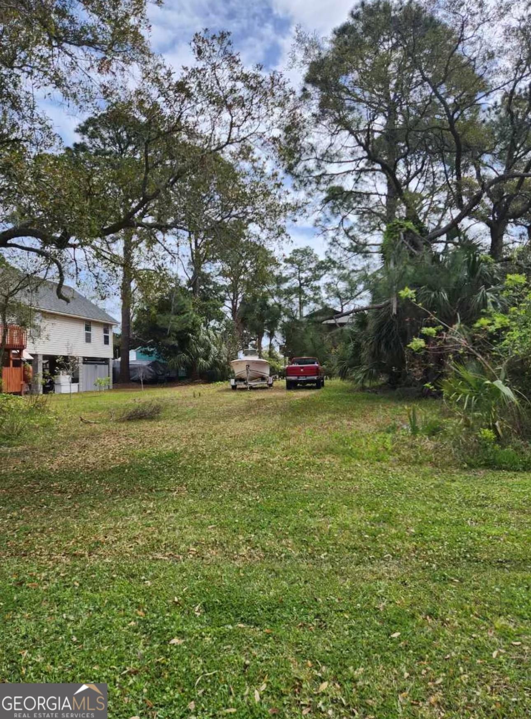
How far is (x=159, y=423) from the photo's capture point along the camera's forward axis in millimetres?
9312

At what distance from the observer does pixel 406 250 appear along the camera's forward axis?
1136 cm

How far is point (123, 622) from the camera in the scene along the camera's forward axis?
2232 millimetres

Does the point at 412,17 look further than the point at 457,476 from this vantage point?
Yes

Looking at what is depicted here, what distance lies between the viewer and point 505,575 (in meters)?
2.62

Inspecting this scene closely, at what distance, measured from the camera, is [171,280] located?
8477 millimetres

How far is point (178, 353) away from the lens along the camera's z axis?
24.3m

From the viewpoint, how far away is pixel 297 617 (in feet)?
7.39

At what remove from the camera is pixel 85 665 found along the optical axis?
192cm

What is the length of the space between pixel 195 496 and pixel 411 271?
8.48m

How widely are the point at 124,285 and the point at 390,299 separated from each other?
6.99 metres

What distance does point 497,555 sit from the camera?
2.87 metres

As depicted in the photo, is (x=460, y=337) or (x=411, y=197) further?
(x=411, y=197)

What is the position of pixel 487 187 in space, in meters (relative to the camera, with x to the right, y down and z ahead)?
(6.49, -5.02, 11.70)

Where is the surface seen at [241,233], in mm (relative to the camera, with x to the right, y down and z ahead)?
(-477, -2489, 7922)

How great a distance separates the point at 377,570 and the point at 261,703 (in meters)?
1.28

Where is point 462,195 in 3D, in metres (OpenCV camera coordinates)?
(6.51, -5.41, 13.21)

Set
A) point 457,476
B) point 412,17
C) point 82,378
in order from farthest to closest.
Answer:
point 82,378 > point 412,17 > point 457,476

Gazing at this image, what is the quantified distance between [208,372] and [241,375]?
6812 mm

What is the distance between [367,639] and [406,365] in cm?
977

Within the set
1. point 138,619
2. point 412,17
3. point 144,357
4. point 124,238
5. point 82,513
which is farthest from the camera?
point 144,357

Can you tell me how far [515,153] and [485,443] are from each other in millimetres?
13045

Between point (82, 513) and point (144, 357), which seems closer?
point (82, 513)
